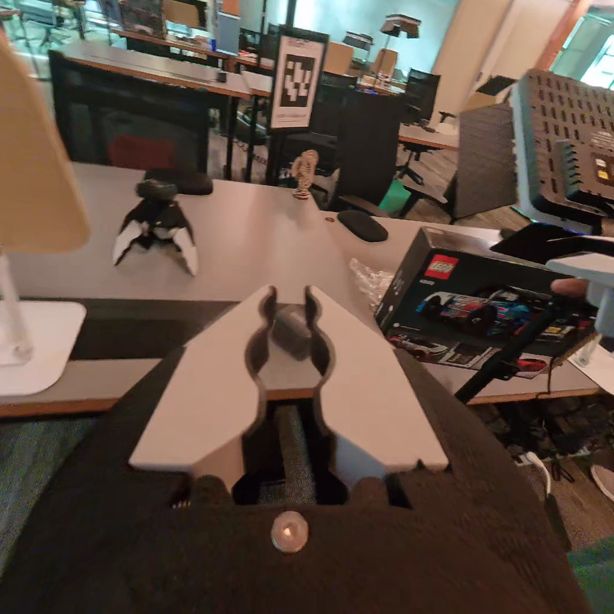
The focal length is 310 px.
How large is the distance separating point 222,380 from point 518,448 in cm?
180.7

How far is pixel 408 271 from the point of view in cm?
55.6

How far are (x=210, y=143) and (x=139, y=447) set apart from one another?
163.19 inches

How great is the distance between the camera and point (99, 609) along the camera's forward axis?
0.039 metres

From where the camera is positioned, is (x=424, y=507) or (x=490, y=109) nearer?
(x=424, y=507)

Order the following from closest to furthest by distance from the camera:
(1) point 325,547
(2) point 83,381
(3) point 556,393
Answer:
(1) point 325,547 < (2) point 83,381 < (3) point 556,393

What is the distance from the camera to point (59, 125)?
0.925 m

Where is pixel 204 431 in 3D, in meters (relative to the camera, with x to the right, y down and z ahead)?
(-0.023, 0.028, 0.068)

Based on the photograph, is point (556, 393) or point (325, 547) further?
point (556, 393)

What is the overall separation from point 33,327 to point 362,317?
0.551 meters

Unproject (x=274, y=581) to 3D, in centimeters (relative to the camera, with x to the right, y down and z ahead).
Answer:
(-0.5, 4.0, 4.3)

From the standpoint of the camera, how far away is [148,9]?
3.171 meters

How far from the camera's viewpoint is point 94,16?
14.428 feet

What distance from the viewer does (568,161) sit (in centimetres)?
40.6

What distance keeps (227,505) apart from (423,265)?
510mm

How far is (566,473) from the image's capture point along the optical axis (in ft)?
4.683

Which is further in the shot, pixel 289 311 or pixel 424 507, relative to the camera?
pixel 289 311

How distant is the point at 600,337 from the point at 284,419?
1.046m

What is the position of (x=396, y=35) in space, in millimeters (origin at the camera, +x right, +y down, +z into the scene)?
(740, -2288, 2780)

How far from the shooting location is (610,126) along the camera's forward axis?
465 millimetres

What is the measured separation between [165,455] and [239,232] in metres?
0.753

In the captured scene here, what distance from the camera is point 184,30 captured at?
3.612 m

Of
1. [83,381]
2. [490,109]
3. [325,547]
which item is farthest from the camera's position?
[490,109]
